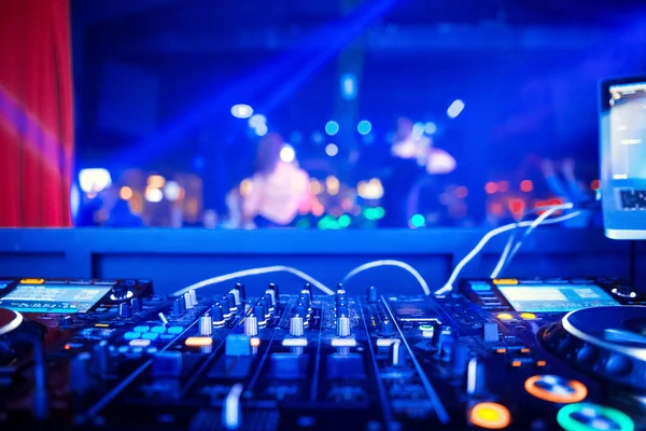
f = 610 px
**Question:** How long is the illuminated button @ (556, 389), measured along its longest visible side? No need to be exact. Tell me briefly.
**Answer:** around 5cm

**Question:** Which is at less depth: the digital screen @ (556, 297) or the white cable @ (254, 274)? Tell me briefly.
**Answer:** Looks like the digital screen.

